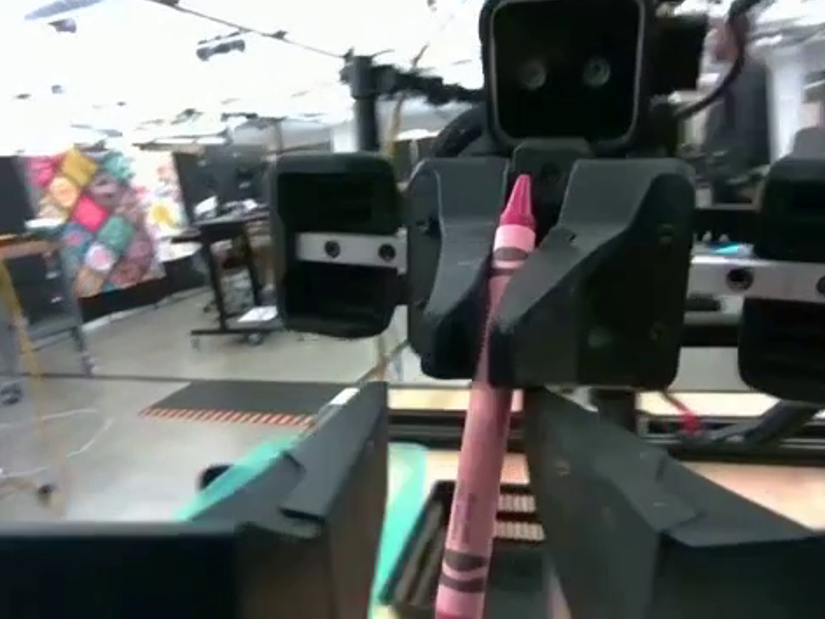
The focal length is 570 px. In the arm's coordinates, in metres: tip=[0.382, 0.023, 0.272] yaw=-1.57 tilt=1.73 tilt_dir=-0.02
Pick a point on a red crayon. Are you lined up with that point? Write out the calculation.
Red crayon: pixel (462, 590)
Spot straight below the gripper: (459, 408)
Gap right in the image ≈ -0.003 m
Gap up in the image ≈ -0.005 m
Image right, in the arm's axes = (cos(yaw), sin(yaw)) = (cos(-1.57), sin(-1.57)) = (0.001, -1.000)
Image up, in the arm's axes = (-sin(yaw), cos(yaw)) = (1.000, 0.001)
Move = gap right · image right + gap up · image up = -0.003 · (0.001, -1.000) + (-0.005) · (1.000, 0.001) = (-0.005, 0.003) m
New position = tip + move = (0.382, 0.023) + (-0.005, 0.003) = (0.377, 0.026) m
Length of the move = √((-0.005)² + 0.003²) = 0.006 m
Lined up (within 0.02 m)? 0.006 < 0.02, so yes
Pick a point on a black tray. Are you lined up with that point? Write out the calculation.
Black tray: pixel (519, 586)
Spot straight below the gripper: (459, 408)
Gap right in the image ≈ 0.052 m
Gap up in the image ≈ 0.291 m, after correcting for the viewing angle (in raw pixels, the point is below the landing spot)
Image right, in the arm's axes = (cos(yaw), sin(yaw)) = (cos(-1.57), sin(-1.57)) = (0.001, -1.000)
Image up, in the arm's axes = (-sin(yaw), cos(yaw)) = (1.000, 0.001)
Move = gap right · image right + gap up · image up = 0.052 · (0.001, -1.000) + 0.291 · (1.000, 0.001) = (0.291, -0.052) m
New position = tip + move = (0.382, 0.023) + (0.291, -0.052) = (0.673, -0.029) m
Length of the move = √(0.291² + (-0.052)²) = 0.296 m
Lined up (within 0.02 m)? 0.296 ≥ 0.02, so no
